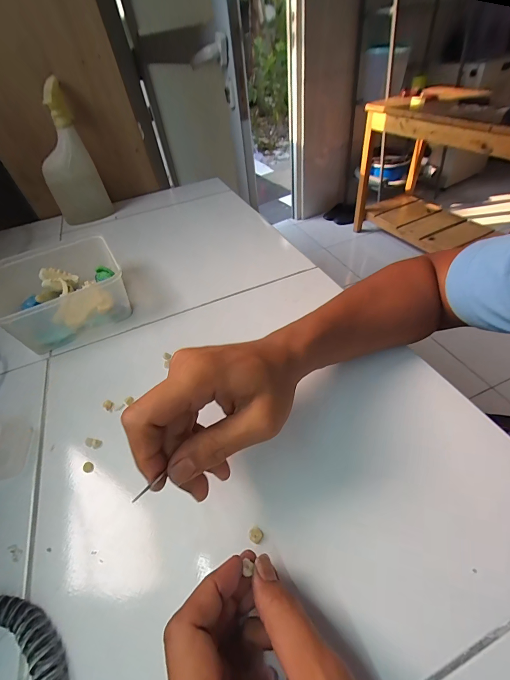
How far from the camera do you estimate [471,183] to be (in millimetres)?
1992

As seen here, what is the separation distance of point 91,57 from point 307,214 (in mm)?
1992

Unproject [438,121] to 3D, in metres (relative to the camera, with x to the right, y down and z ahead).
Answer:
(0.685, -0.816, 1.141)

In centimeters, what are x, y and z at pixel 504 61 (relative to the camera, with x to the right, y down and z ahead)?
(141.1, -157.6, 173.2)

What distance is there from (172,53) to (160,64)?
3.03 inches

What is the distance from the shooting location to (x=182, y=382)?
18.6cm

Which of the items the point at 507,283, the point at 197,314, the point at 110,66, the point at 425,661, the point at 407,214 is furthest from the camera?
the point at 407,214

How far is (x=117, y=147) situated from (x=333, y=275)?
1.486 meters

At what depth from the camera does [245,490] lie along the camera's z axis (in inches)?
10.02

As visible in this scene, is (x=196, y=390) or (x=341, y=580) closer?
(x=196, y=390)

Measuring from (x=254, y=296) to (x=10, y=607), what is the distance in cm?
38.1

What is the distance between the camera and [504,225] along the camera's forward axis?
5.822 ft

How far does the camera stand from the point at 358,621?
7.84 inches

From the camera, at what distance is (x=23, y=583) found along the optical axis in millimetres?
230

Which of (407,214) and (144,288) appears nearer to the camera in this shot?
(144,288)

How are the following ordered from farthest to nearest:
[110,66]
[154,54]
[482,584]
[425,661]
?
1. [154,54]
2. [110,66]
3. [482,584]
4. [425,661]

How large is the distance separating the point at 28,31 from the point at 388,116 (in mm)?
1442

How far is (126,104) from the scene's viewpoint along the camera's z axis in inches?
24.25

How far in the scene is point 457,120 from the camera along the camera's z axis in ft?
3.706

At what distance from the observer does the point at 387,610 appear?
20.2 cm

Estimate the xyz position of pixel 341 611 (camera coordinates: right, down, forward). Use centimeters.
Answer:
(5.7, 18.0, 20.3)

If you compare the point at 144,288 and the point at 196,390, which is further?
the point at 144,288

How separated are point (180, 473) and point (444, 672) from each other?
194 mm
